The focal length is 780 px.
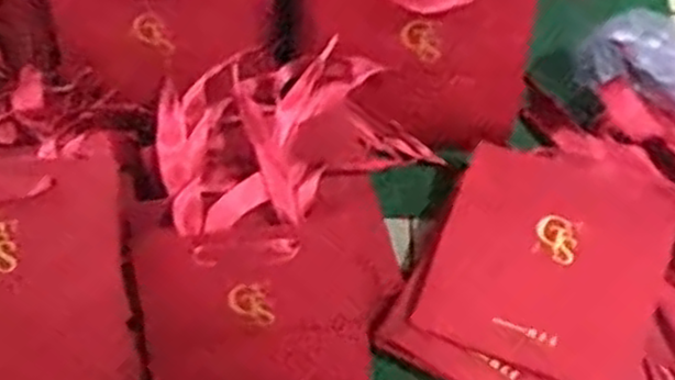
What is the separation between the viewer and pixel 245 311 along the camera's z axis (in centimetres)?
48.4

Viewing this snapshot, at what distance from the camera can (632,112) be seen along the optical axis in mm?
557

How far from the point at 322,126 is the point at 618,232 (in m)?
0.21

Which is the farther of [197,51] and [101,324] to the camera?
[197,51]

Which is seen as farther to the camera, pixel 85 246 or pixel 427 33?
pixel 427 33

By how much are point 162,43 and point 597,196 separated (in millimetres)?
314

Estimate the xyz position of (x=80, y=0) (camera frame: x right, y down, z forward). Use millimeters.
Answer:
(-175, -129, 531)

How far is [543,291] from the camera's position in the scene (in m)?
0.50

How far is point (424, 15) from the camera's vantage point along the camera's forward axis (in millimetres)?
519

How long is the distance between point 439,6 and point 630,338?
0.790ft

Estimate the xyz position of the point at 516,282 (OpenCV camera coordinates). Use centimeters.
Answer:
(11.4, 6.0, 50.5)

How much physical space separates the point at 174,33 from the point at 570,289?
1.028ft

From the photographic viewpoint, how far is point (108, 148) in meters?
0.48

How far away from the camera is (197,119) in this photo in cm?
51.1

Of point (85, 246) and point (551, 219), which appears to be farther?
point (551, 219)

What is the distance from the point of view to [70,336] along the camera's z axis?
18.28 inches

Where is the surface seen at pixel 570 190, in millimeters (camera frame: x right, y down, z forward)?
(156, 1, 536)

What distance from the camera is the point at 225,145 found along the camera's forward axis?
0.51 meters

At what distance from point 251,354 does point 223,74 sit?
0.18 metres

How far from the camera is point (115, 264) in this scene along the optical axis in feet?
1.56

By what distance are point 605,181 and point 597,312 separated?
0.307ft
